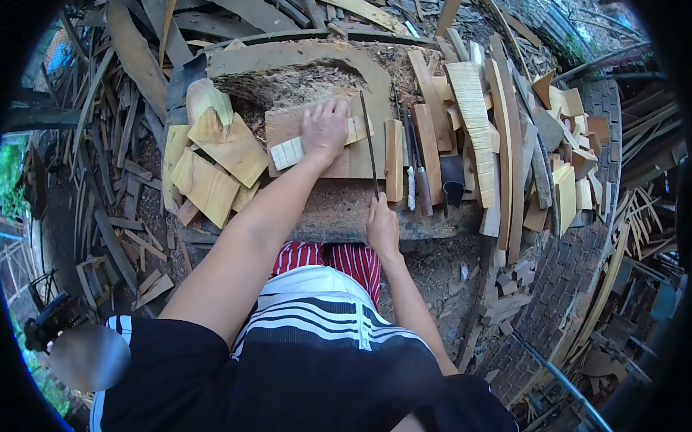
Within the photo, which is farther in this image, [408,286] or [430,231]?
[430,231]

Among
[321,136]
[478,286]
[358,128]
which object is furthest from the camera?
[478,286]

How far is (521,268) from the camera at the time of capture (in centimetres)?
150.7

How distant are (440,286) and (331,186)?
1230mm

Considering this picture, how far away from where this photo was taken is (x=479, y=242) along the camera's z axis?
141.9 cm

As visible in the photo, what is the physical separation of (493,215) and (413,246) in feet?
2.669

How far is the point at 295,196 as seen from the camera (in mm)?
307

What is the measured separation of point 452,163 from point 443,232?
0.757 ft

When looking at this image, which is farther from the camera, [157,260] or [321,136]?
[157,260]

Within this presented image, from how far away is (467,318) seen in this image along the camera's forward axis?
5.141ft

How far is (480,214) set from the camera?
0.711 m

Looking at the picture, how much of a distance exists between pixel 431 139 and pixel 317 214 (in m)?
0.383

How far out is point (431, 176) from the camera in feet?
2.004

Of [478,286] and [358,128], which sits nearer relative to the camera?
[358,128]

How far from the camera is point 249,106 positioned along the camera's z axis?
0.550 metres

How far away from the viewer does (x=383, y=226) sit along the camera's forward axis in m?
0.441

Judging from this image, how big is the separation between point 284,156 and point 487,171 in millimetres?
517

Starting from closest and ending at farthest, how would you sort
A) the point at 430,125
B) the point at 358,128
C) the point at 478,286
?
the point at 358,128 → the point at 430,125 → the point at 478,286

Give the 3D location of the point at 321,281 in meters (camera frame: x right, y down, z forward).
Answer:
(-0.043, 0.115, 0.388)

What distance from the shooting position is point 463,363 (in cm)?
157.4

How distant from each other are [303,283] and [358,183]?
35.4 centimetres

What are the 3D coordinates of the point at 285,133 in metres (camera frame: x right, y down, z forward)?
(-0.124, -0.172, 0.443)

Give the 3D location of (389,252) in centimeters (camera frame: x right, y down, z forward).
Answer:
(8.3, 7.0, 43.1)
